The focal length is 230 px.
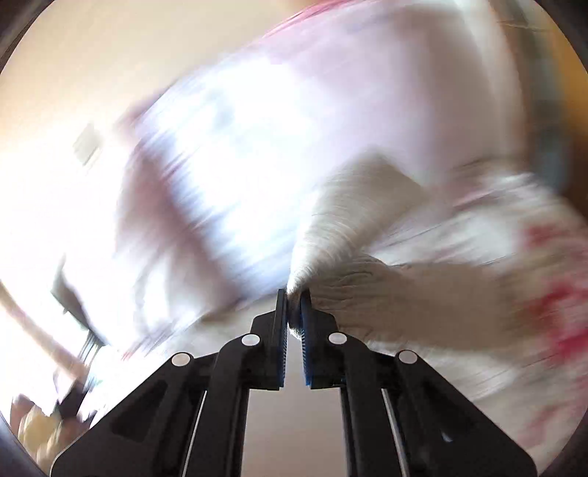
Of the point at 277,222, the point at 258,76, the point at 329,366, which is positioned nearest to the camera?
the point at 329,366

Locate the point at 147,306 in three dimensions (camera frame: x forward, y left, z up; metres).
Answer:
(0.421, 0.332, -0.153)

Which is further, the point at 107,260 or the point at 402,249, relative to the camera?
the point at 107,260

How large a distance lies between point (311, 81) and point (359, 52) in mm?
82

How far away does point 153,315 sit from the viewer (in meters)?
0.435

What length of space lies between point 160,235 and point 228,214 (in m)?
0.134

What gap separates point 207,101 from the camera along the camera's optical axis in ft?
0.862

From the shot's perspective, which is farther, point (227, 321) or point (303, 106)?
point (227, 321)

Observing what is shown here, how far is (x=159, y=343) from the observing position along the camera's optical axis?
0.474 m

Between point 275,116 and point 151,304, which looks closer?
point 275,116

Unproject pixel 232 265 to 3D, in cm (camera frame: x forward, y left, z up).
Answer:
(38.1, 10.4, -4.5)

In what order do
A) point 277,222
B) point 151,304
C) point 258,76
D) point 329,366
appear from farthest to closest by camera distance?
1. point 151,304
2. point 277,222
3. point 258,76
4. point 329,366

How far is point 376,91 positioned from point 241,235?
29.1 centimetres

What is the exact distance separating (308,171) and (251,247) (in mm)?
155

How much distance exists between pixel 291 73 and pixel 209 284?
37.6 centimetres

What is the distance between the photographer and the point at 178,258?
36.9 centimetres

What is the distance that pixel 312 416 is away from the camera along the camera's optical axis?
199 millimetres

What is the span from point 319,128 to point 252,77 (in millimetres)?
118

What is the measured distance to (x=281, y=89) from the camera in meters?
0.243

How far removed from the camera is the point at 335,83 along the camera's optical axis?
0.232 meters

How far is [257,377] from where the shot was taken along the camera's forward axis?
2.38 inches

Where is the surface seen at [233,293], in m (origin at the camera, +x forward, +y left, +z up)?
(0.408, 0.113, -0.102)

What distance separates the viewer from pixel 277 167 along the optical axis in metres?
0.287
